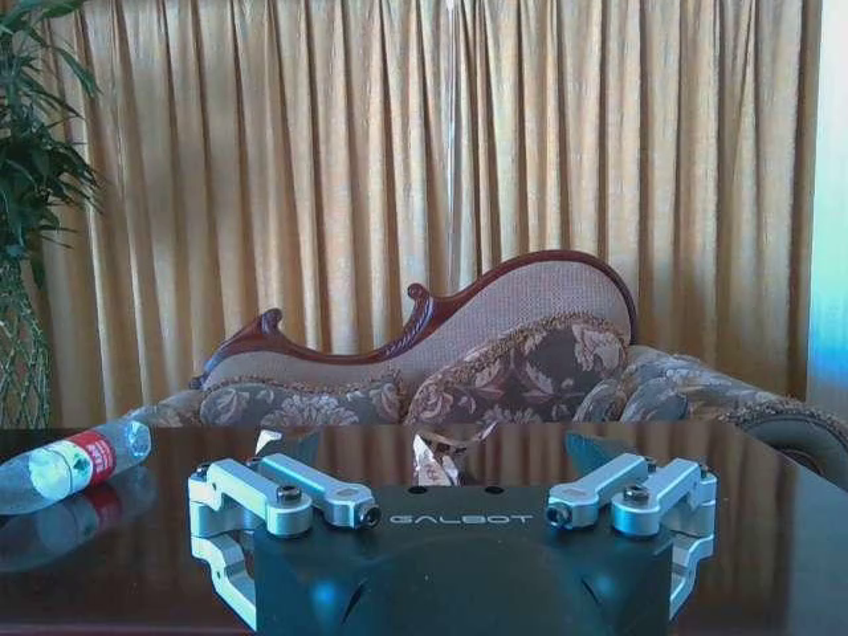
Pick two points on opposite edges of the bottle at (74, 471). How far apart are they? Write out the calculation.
Physical span ≈ 5.9 cm
Endpoints: (63, 440), (81, 490)
Span in pixels = √((81 − 63)² + (490 − 440)²) = 53 px
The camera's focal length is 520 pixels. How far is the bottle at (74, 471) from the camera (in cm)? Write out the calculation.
Distance from the camera = focal length × physical span / span in pixels = 520 × 5.9 / 53 = 57.9 cm
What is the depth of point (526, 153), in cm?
242.6
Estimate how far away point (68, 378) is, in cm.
260.5
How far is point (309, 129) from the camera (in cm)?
242.3
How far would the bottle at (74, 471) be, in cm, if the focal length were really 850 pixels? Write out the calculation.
Distance from the camera = focal length × physical span / span in pixels = 850 × 5.9 / 53 = 94.6 cm
